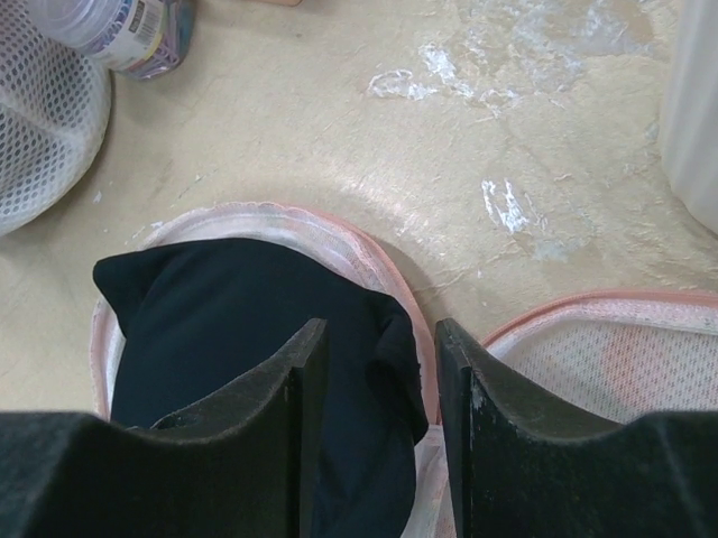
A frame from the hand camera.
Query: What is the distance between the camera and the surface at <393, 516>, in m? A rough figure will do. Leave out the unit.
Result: 0.16
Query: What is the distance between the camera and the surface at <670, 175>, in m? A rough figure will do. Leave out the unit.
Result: 0.15
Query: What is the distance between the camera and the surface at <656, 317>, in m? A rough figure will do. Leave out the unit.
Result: 0.16
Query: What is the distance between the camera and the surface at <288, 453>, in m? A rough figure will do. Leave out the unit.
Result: 0.09
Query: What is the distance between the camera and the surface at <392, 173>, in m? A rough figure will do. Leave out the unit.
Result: 0.21
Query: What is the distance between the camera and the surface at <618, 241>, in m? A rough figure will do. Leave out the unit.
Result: 0.17
